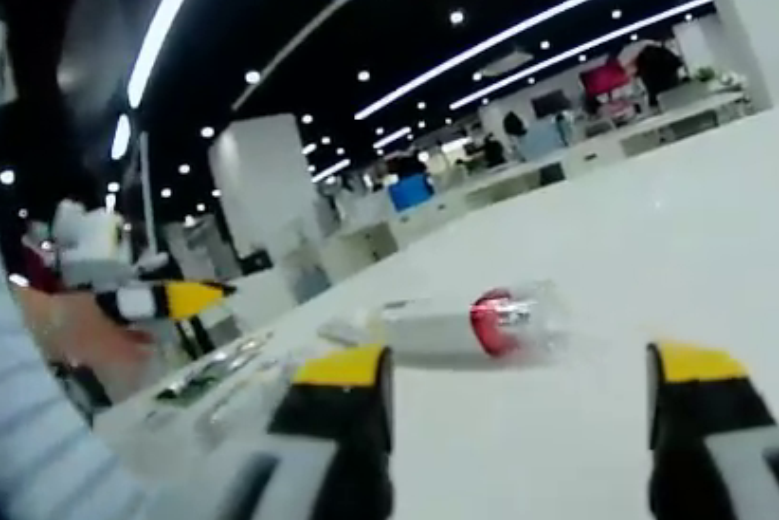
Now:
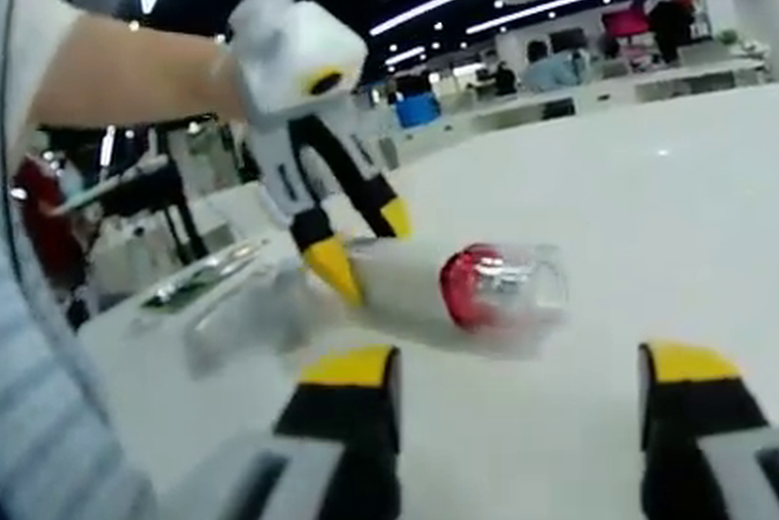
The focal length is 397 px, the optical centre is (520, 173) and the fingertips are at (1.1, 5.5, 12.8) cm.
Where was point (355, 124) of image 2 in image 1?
[352, 211]
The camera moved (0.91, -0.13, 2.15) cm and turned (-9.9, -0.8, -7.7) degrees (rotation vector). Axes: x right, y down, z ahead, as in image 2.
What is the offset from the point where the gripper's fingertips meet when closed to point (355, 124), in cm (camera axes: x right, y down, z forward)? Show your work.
In image 1: (352, 211)
Lens distortion: too large to triangulate
Depth by eye ≈ 26.1 cm
Right of the camera ≈ -11.6 cm
Down from the camera ≈ -3.5 cm
From the fingertips = (right, down, depth) − fingertips = (-11.6, -3.5, 26.1) − (1.1, 5.5, 12.8) = (-12.7, -9.0, 13.3) cm
Between the fingers? no
